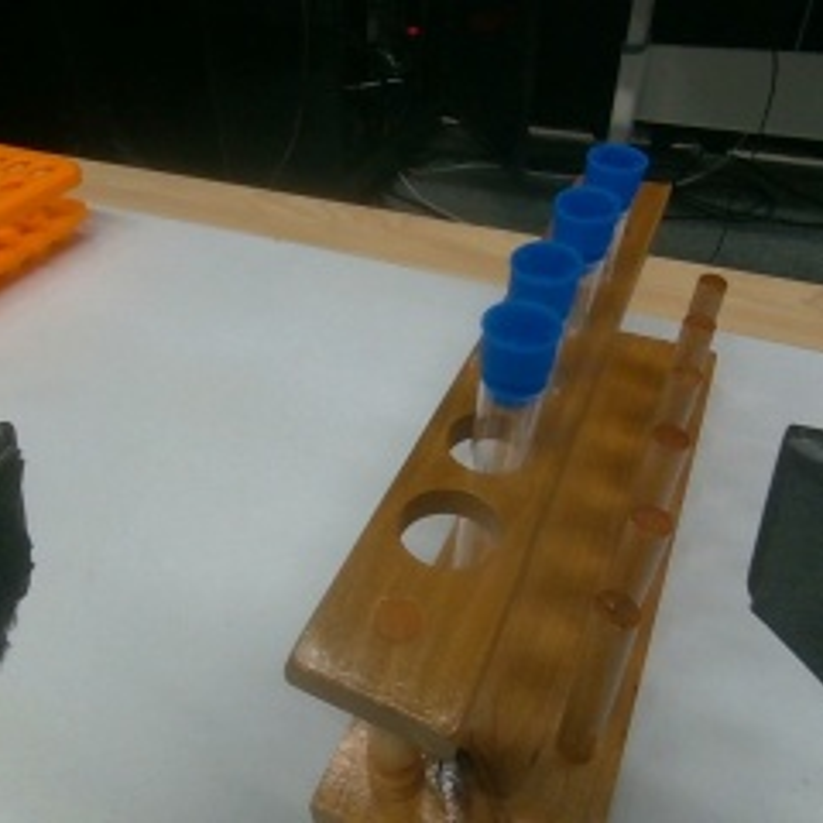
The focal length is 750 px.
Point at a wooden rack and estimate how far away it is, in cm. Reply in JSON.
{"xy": [474, 656], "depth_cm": 14.1}
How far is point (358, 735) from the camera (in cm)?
20.2
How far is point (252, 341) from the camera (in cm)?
37.7
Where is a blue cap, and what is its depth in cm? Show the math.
Location: (522, 324)
Edge pixels: (521, 303), (521, 402)
Size in pixels = 402 − 303 = 99 px
True size ≈ 2.1 cm
Distance = focal length × true size ÷ size in pixels = 750 × 2.1 ÷ 99 = 15.9 cm
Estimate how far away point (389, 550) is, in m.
0.16
